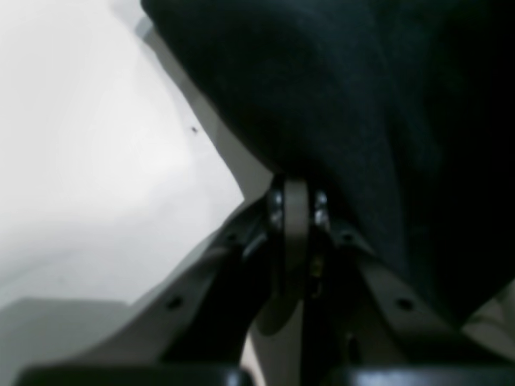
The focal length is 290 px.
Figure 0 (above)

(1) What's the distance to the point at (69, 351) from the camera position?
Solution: Looks like 10.3 cm.
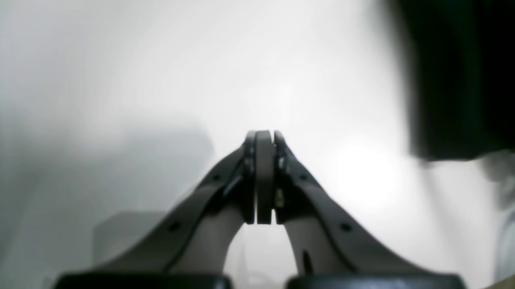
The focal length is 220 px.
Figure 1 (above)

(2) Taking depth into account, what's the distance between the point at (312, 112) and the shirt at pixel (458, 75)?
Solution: It's about 13.4 cm.
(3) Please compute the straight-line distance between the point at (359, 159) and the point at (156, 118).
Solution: Straight line: 16.7 cm.
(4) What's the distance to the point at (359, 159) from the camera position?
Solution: The depth is 18.6 cm.
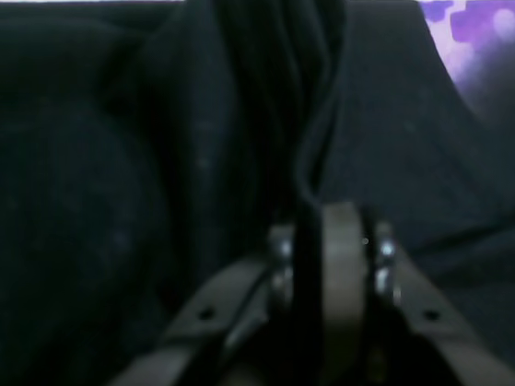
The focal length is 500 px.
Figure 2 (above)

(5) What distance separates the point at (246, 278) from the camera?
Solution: 9.7 cm.
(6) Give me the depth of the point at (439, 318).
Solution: Estimated at 8.0 cm.
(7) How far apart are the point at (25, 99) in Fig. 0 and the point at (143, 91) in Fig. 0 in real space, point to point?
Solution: Straight line: 3.6 cm.
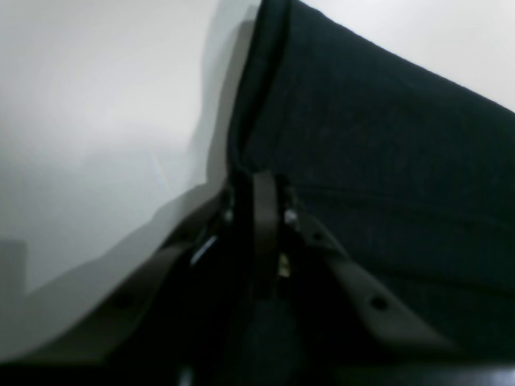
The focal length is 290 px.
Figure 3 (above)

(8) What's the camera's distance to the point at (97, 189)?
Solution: 11.8 cm, roughly.
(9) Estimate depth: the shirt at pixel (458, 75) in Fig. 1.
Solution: 18.7 cm, roughly.
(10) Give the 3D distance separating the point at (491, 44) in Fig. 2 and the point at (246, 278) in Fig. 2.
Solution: Roughly 14.9 cm.
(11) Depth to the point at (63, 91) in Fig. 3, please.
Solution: 11.7 cm, roughly.
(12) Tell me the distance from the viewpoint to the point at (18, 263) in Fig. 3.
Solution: 10.9 cm, roughly.
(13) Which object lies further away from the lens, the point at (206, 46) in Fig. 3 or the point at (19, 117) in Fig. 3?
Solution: Probably the point at (206, 46) in Fig. 3.
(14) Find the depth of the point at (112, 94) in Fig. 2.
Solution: Depth: 14.4 cm.
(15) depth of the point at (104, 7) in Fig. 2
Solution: 16.2 cm.
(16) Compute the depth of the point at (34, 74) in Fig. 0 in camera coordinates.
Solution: Around 10.5 cm.
